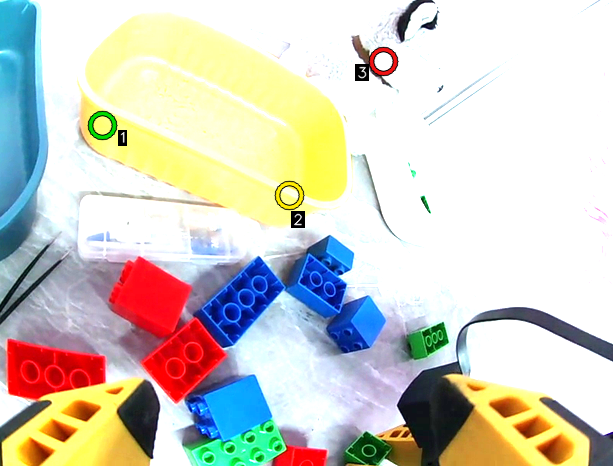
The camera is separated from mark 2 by 8.8 inches.
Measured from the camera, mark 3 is 11.5 inches away.
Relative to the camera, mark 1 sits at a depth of 6.8 inches.
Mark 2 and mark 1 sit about 5.5 inches from each other.
